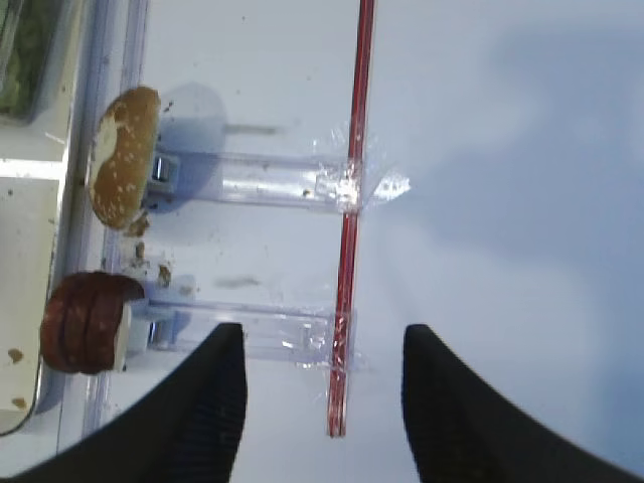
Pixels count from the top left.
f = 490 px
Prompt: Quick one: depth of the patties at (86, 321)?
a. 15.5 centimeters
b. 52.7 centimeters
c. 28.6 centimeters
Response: c

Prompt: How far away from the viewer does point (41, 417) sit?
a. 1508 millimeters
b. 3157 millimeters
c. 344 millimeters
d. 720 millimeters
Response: c

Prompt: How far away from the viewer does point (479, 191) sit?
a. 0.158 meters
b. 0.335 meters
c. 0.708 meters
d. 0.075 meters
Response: b

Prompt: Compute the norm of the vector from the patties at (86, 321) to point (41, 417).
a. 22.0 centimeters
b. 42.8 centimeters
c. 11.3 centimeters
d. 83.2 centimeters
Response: c

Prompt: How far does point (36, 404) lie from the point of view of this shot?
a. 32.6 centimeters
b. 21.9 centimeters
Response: a

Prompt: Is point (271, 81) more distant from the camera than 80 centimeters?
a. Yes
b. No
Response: b

